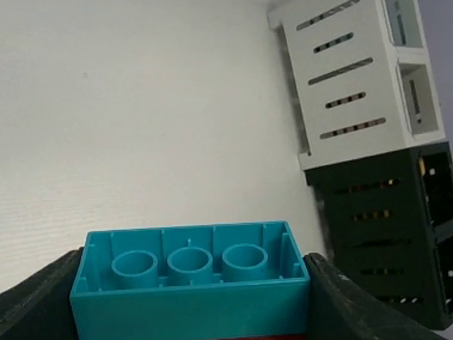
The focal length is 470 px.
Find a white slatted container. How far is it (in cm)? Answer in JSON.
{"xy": [368, 98], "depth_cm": 47.4}
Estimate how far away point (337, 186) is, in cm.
52.2
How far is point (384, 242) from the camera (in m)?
0.50
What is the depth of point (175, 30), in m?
0.44
